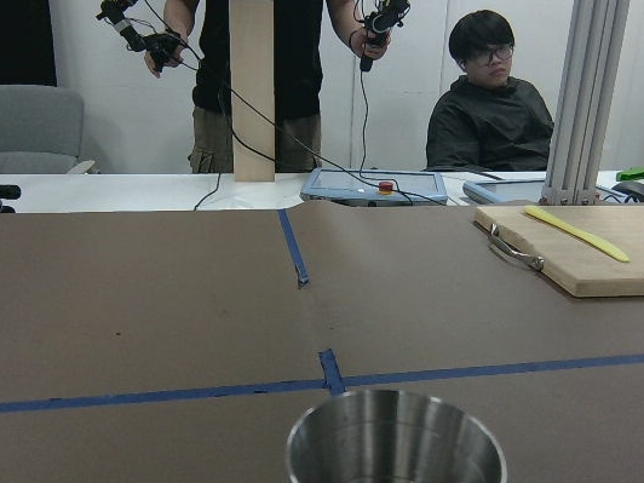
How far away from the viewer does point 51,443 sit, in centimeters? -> ~29.8 centimeters.
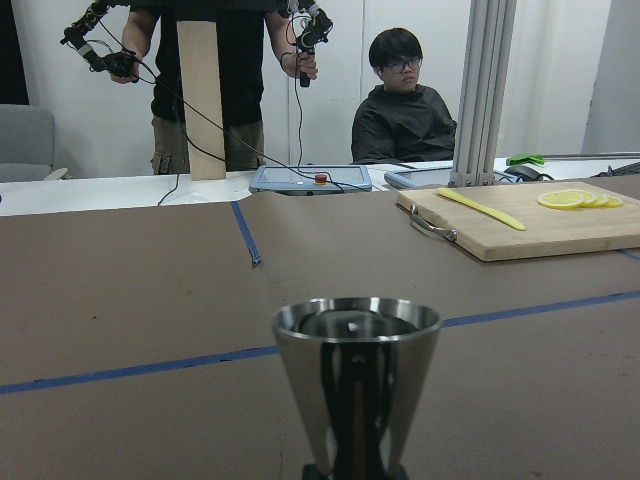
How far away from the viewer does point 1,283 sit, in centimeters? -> ~43.5 centimeters.
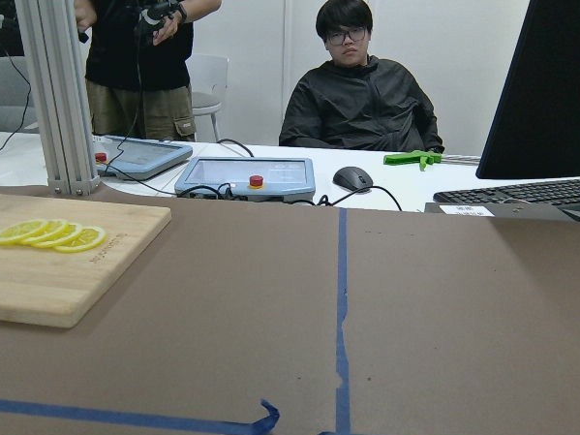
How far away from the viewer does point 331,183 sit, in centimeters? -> ~104.4 centimeters.
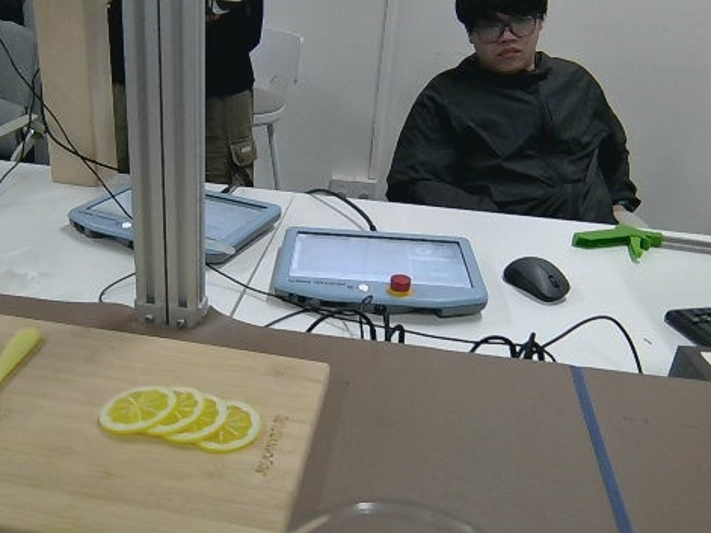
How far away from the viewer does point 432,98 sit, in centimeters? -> ~168.7 centimeters.
